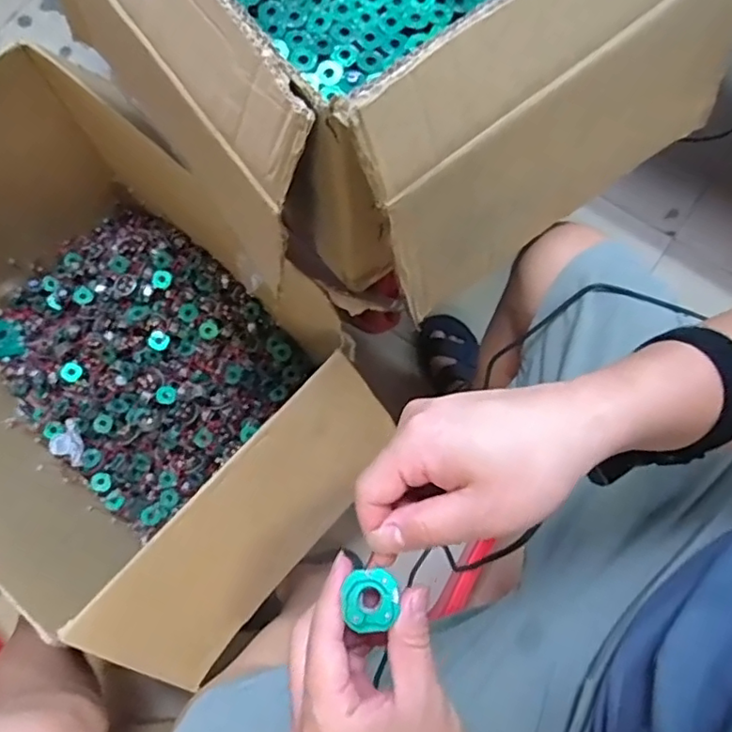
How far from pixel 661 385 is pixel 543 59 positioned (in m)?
0.28

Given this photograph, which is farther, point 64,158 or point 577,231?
point 64,158

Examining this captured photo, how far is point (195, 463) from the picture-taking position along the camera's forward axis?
105.4 cm

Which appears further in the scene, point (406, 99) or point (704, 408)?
point (406, 99)

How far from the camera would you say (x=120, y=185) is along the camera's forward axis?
3.713ft

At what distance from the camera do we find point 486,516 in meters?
0.28

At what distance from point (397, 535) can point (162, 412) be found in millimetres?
835

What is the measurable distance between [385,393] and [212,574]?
52.8 cm

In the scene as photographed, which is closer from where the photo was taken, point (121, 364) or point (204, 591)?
point (204, 591)

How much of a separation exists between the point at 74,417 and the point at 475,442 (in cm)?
97.2

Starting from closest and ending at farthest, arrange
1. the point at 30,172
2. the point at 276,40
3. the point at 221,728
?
the point at 221,728
the point at 276,40
the point at 30,172

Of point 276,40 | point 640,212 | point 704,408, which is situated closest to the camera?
point 704,408

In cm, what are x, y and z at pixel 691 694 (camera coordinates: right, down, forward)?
(19.4, 19.6, 35.2)

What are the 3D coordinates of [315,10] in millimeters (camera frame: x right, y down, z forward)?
(-61, -424, 690)

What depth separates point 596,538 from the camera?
50.1cm

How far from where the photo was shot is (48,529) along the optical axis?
32.14 inches

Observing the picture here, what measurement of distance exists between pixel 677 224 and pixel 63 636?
135.7cm

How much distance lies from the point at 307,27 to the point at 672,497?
2.081 feet

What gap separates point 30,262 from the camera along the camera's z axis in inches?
43.79

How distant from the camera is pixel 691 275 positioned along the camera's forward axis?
1.24 metres

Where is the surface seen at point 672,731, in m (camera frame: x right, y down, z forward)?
(0.181, 0.216, 0.350)

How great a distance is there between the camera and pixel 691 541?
0.48 m

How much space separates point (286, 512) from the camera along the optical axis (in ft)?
2.35
